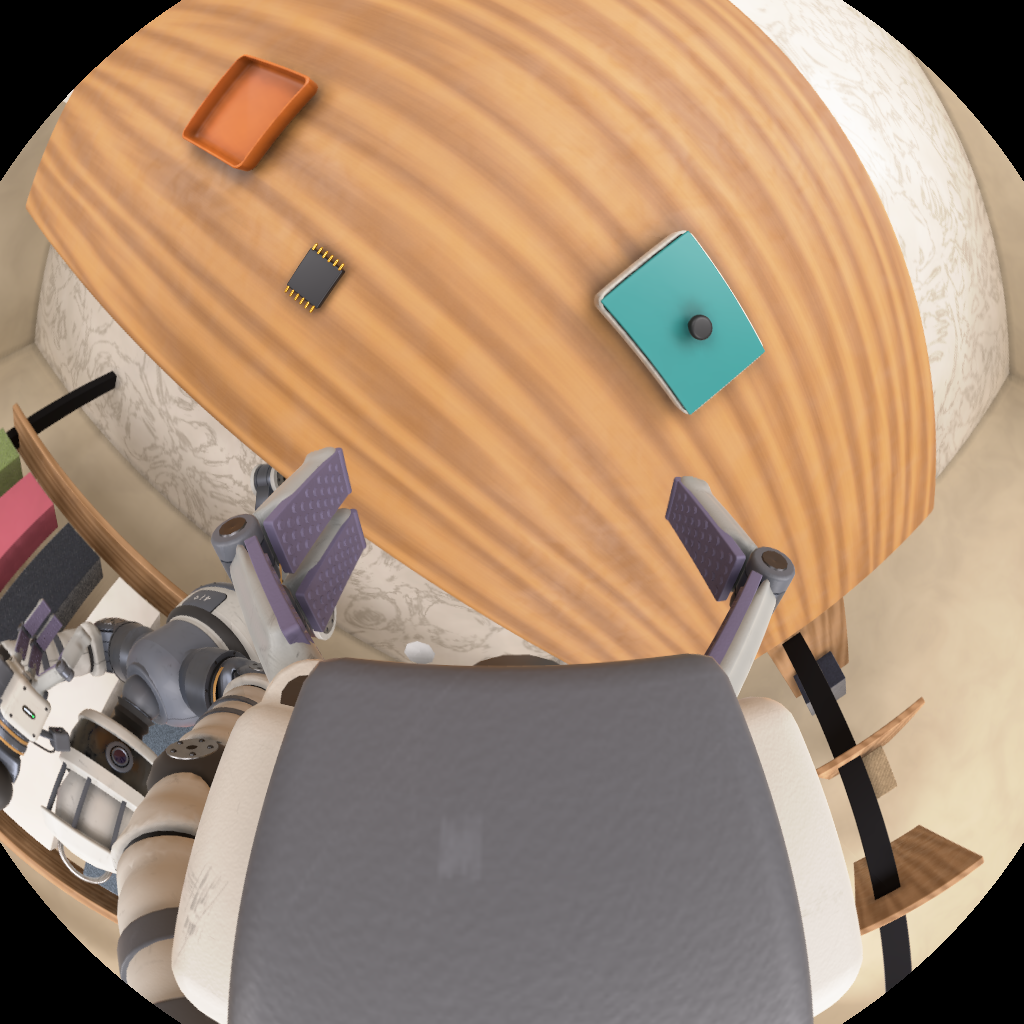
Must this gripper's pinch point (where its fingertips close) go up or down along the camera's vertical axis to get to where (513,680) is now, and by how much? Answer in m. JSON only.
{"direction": "down", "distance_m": 0.016}

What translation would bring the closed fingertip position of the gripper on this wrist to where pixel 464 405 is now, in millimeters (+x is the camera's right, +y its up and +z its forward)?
(-45, 95, 201)

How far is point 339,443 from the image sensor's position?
35.2 centimetres

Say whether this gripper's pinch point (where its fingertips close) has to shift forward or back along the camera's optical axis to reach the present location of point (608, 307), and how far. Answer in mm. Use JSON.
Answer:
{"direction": "forward", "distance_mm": 123}

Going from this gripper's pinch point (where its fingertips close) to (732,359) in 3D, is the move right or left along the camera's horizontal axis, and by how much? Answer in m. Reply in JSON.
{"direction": "right", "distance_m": 0.200}

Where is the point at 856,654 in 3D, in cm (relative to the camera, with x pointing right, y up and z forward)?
(188.9, -78.1, 127.0)

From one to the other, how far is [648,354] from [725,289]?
97 mm

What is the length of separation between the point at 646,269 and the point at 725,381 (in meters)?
0.126

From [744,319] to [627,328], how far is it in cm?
11.6

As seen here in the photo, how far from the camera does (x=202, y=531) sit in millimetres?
1401

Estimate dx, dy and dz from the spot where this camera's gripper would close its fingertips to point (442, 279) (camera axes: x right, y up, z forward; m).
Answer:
(-0.059, 0.193, 0.134)

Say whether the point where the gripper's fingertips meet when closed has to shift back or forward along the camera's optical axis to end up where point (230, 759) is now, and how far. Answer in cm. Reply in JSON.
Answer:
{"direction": "back", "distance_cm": 10.3}

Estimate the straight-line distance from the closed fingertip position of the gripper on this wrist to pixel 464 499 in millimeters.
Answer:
264

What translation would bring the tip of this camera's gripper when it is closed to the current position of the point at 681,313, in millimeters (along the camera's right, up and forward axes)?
(142, 160, 121)

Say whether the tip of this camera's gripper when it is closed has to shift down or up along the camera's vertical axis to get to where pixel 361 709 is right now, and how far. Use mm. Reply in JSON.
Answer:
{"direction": "down", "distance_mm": 18}

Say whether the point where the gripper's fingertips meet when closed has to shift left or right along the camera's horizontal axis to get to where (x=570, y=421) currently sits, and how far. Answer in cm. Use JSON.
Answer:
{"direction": "right", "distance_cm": 5.6}

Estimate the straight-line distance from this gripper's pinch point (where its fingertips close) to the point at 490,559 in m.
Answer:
0.315

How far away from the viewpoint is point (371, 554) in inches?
57.57

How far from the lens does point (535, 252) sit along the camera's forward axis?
10.01 inches

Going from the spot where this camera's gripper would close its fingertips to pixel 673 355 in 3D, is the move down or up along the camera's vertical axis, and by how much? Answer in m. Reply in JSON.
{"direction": "up", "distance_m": 0.129}
